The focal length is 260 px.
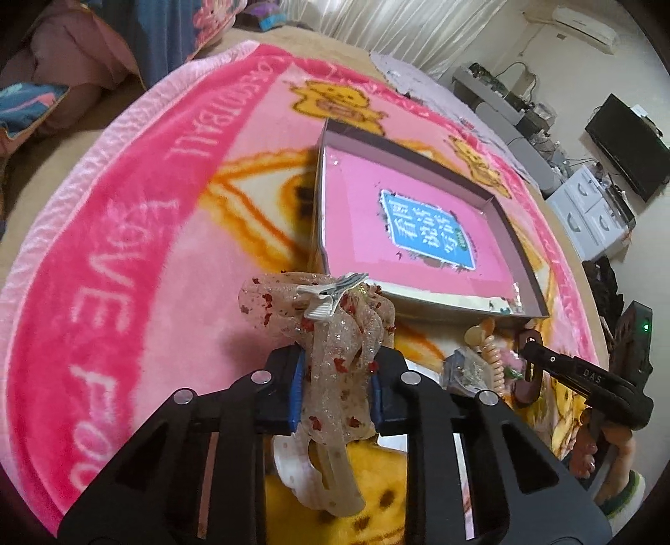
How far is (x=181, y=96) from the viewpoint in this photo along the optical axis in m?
0.251

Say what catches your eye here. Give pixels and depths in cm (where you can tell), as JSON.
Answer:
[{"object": "monitor", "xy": [624, 151]}, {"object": "silver clip", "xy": [324, 306], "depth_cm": 9.6}, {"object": "pink bear-print blanket", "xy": [126, 235], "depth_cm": 14.7}, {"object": "open grey box", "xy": [519, 252], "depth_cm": 30.4}]

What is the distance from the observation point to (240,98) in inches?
11.75

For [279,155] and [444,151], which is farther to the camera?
[444,151]

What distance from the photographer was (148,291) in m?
0.135

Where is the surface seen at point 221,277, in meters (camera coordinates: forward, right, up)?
(0.162, -0.076, -0.007)

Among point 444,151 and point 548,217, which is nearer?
point 444,151

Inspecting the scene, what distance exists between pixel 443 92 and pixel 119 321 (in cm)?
161.3

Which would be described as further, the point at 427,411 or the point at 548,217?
the point at 548,217

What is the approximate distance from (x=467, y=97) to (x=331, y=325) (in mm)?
3011

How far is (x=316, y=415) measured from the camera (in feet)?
0.308

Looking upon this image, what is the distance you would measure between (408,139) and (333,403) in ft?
1.479

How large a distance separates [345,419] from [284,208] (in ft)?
0.573

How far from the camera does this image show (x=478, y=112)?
1829 mm

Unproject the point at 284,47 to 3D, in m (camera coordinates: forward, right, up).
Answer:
(0.607, -0.162, 0.722)

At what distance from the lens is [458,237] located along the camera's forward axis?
29.2 cm

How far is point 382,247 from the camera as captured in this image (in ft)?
0.757

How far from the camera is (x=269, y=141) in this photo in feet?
0.870
